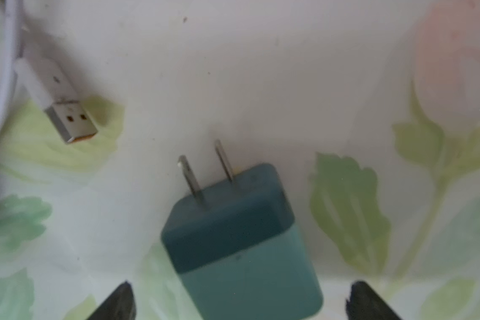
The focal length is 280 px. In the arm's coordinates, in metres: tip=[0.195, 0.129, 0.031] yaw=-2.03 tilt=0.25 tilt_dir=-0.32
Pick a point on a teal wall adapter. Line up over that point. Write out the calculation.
Teal wall adapter: pixel (239, 254)
Where the gripper would land: (244, 294)
Gap right in the picture ≈ -0.001 m
Gap up in the picture ≈ 0.014 m
Picture right, in the arm's axes = (cos(yaw), sin(yaw)) = (cos(-2.03), sin(-2.03)) = (-0.443, -0.896)
Picture up, in the arm's axes = (-sin(yaw), cos(yaw)) = (0.896, -0.443)
Move = gap right × picture right + gap up × picture up = -0.001 × (-0.443, -0.896) + 0.014 × (0.896, -0.443) = (0.013, -0.005) m
Goal = tip + move = (0.195, 0.129) + (0.013, -0.005) = (0.208, 0.124) m
Distance to move = √(0.013² + (-0.005)²) = 0.014 m
Lined up to begin with (within 0.02 m)? 0.014 < 0.02, so yes
